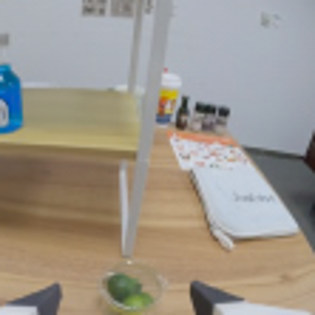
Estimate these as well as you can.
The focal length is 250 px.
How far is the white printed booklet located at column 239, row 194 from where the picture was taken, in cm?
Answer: The white printed booklet located at column 239, row 194 sits about 44.4 centimetres away.
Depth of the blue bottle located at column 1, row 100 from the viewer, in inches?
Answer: Approximately 7.6 inches.
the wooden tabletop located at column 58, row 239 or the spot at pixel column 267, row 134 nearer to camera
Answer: The wooden tabletop located at column 58, row 239 is nearer.
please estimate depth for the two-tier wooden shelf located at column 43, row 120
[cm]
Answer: 25.3 centimetres from the camera.
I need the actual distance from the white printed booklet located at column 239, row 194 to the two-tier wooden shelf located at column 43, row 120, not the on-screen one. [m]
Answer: I'd say 0.356 metres.
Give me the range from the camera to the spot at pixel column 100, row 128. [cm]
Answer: Maybe 25.4 centimetres.
